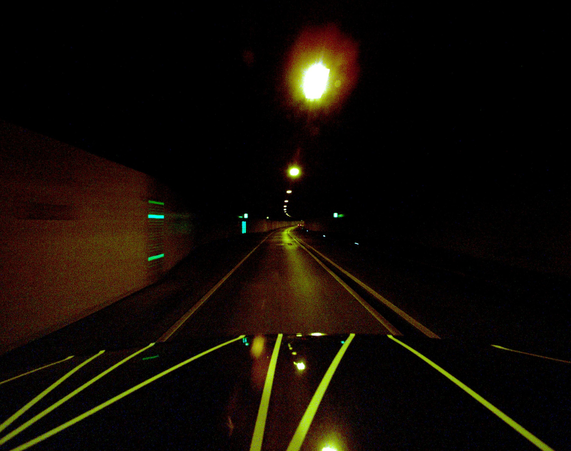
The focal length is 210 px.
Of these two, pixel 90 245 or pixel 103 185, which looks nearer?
pixel 90 245

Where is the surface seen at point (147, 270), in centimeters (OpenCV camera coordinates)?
(-318, 105, 485)

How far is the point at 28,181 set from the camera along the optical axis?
2542mm

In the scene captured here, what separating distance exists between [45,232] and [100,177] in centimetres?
127

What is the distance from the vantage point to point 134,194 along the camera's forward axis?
4.43 meters

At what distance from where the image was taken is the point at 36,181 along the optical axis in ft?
8.60

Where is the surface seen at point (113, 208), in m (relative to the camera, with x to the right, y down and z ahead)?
(-3.15, -0.30, 3.84)

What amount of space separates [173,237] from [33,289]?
4.74m

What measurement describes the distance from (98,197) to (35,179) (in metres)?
0.91

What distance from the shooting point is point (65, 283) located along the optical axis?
9.74 ft

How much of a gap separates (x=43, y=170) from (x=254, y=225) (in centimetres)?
3513

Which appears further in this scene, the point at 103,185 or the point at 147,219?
the point at 147,219

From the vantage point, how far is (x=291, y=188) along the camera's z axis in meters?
19.1

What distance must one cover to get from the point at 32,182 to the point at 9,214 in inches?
18.5

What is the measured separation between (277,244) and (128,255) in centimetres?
1341

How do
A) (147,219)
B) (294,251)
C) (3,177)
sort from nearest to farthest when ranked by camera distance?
(3,177)
(147,219)
(294,251)

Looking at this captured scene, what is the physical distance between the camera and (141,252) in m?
4.65

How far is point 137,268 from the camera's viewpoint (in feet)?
14.8

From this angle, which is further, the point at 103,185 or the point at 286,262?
the point at 286,262

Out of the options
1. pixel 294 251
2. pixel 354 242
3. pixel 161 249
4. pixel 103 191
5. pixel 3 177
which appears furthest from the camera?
pixel 354 242

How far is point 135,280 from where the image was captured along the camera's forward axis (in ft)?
14.6

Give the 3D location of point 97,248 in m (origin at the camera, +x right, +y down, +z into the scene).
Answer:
(-3.14, 0.39, 3.50)

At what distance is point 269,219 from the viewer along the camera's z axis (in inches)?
1985
